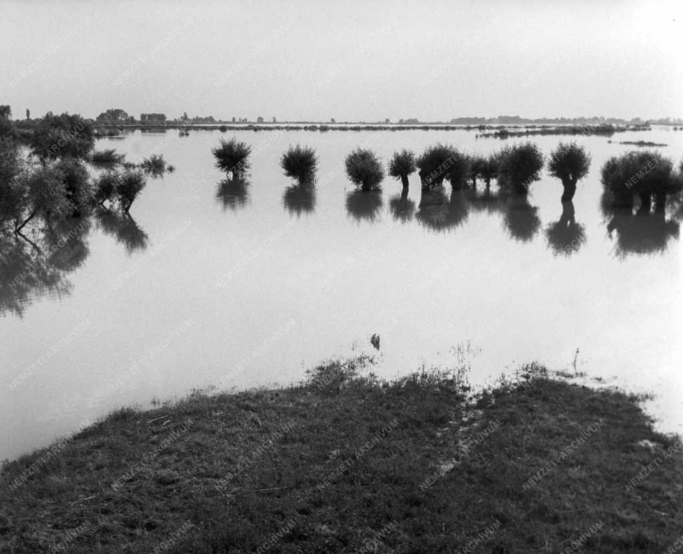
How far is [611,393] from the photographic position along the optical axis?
8.76 metres

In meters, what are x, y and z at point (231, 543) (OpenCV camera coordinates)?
(-0.97, 2.36, 5.68)

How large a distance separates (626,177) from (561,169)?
387cm

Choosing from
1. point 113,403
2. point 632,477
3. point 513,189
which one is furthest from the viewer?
point 513,189

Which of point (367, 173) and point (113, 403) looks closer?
point (113, 403)

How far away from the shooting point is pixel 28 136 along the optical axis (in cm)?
7125

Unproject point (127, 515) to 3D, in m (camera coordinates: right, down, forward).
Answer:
(-2.07, 2.30, 6.19)

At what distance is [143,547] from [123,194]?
80.7ft

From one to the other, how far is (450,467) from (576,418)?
2020 mm

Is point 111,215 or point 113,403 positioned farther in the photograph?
point 111,215

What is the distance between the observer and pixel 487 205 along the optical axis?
30234mm

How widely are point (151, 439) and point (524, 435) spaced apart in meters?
4.45

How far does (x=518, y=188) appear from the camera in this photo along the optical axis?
109 feet

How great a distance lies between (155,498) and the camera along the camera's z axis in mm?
6512

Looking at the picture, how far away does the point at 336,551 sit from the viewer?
220 inches

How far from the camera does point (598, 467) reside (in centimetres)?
666

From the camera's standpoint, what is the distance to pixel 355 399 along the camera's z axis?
29.1 ft

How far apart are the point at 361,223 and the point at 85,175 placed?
465 inches

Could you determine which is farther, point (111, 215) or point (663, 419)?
point (111, 215)

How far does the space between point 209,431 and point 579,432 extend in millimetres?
4468

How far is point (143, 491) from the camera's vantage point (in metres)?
6.59

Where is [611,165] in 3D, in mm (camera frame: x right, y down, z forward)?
(12698, -5274, 30156)

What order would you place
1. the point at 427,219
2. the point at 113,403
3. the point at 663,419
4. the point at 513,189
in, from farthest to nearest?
the point at 513,189
the point at 427,219
the point at 113,403
the point at 663,419
